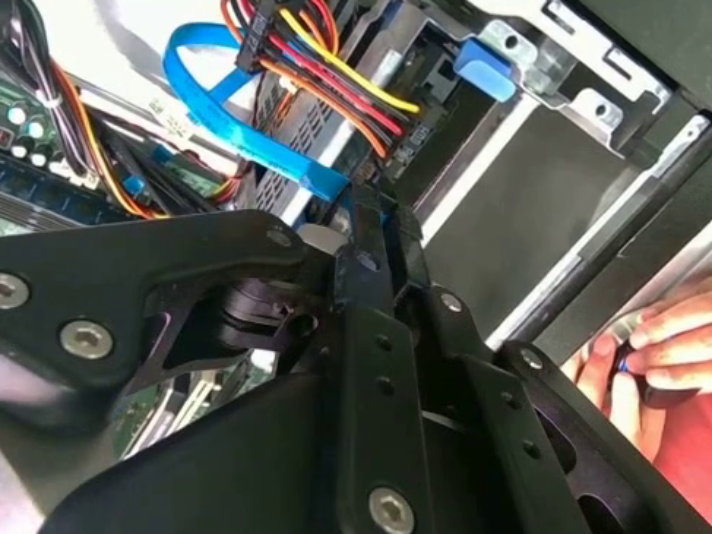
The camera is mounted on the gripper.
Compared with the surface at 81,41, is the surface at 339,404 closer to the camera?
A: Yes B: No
A
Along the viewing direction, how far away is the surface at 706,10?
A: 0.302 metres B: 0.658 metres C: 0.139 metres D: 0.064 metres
C
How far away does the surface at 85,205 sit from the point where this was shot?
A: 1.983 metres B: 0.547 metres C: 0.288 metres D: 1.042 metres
C
